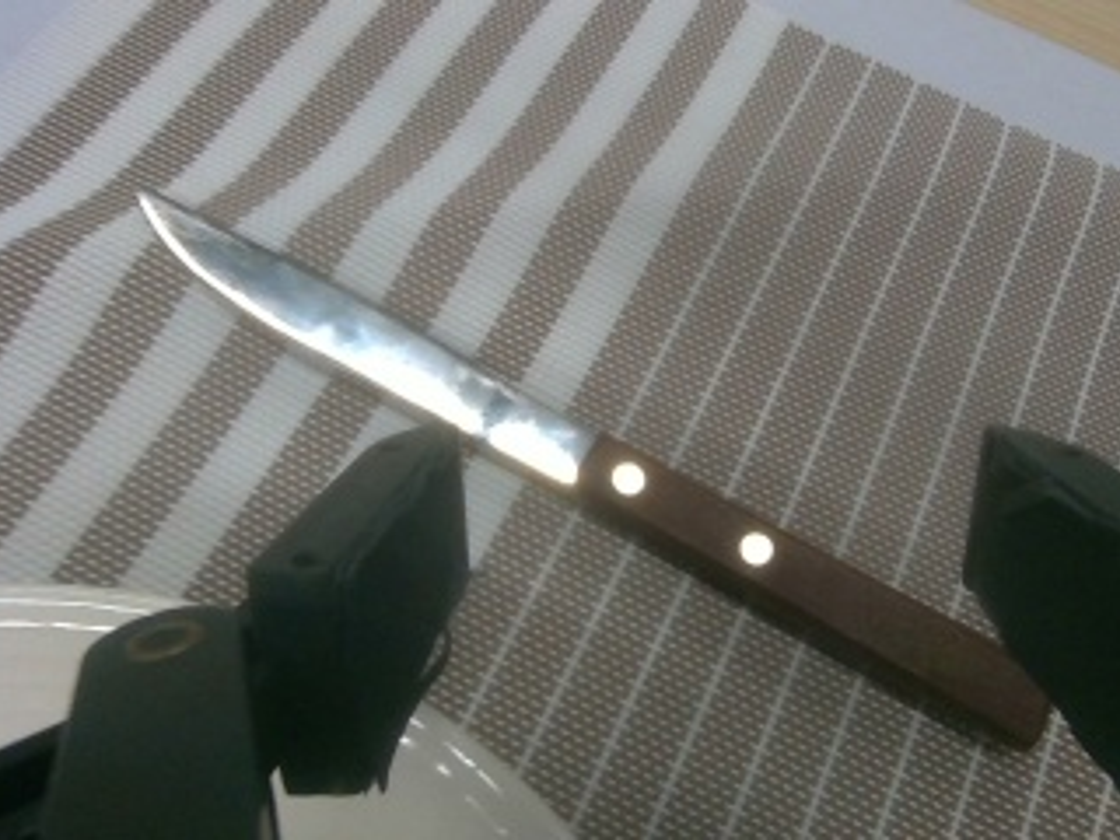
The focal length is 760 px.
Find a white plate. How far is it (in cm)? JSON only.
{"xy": [1, 638], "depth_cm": 10.5}
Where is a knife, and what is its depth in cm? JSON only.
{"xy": [918, 652], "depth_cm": 14.4}
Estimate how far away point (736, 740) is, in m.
0.143
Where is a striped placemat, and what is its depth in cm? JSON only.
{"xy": [778, 264], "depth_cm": 17.7}
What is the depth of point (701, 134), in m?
0.187
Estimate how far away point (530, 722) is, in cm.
14.0
